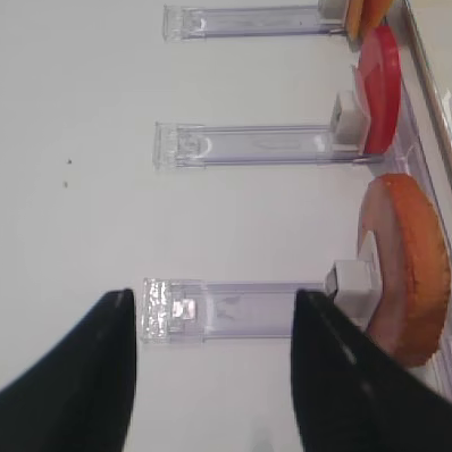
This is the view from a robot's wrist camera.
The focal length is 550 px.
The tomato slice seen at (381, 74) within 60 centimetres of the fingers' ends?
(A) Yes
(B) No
A
